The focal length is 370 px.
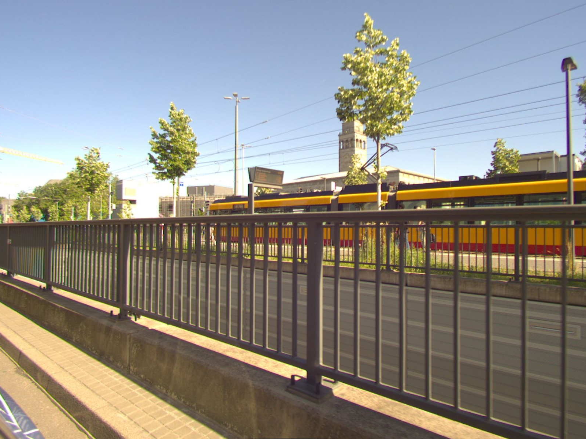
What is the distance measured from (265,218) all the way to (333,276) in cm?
668

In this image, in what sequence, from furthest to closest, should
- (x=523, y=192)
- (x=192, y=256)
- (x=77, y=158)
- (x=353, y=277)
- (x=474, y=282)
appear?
1. (x=77, y=158)
2. (x=523, y=192)
3. (x=192, y=256)
4. (x=353, y=277)
5. (x=474, y=282)

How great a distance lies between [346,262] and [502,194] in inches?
359

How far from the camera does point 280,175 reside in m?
15.7

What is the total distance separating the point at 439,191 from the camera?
1651 centimetres

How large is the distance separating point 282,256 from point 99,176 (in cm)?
1623

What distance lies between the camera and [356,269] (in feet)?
30.2

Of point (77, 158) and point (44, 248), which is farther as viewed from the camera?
point (77, 158)

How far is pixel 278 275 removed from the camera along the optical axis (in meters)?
9.95

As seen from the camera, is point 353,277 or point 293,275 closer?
point 353,277

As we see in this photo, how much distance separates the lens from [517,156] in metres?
21.1

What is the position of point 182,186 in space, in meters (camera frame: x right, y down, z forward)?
(-5.52, -1.62, 18.30)

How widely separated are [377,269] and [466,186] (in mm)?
9538

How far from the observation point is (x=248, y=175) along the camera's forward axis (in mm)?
14739

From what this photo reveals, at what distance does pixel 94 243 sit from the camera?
4231 mm

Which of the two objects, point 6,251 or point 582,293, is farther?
point 6,251

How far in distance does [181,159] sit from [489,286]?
14062mm

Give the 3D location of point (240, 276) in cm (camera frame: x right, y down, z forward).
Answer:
(-156, 165, 1082)

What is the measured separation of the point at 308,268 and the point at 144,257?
8668 mm

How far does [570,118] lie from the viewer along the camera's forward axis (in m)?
7.98

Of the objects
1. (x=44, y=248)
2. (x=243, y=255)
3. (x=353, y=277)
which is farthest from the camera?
(x=243, y=255)

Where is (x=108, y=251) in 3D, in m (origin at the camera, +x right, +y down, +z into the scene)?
(-2.03, 0.35, 4.01)

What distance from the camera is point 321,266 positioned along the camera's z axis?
931 centimetres
